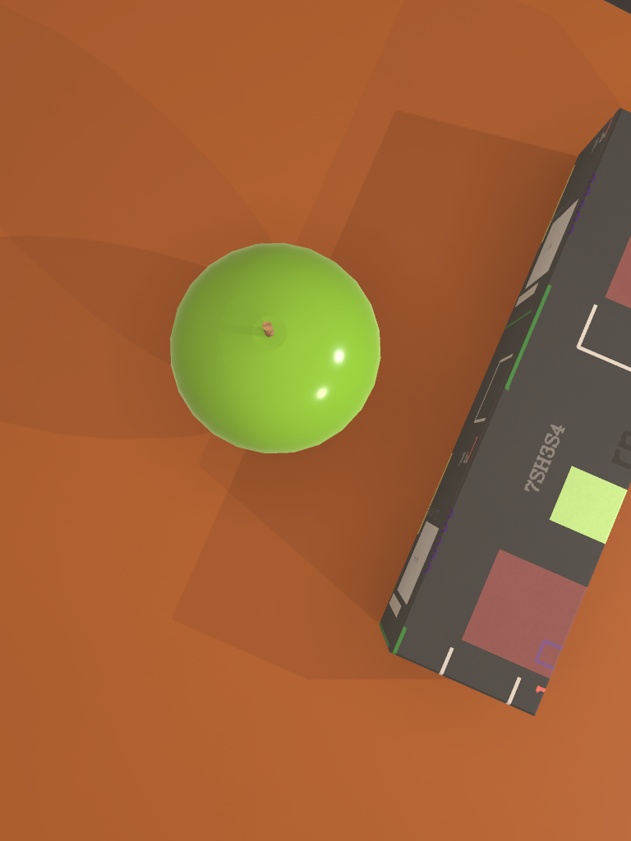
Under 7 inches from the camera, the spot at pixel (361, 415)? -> no
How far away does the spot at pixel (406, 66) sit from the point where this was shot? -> 10.1 inches
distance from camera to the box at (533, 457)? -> 8.4 inches
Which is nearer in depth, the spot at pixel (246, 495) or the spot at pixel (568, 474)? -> the spot at pixel (568, 474)
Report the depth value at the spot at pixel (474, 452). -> 8.4 inches
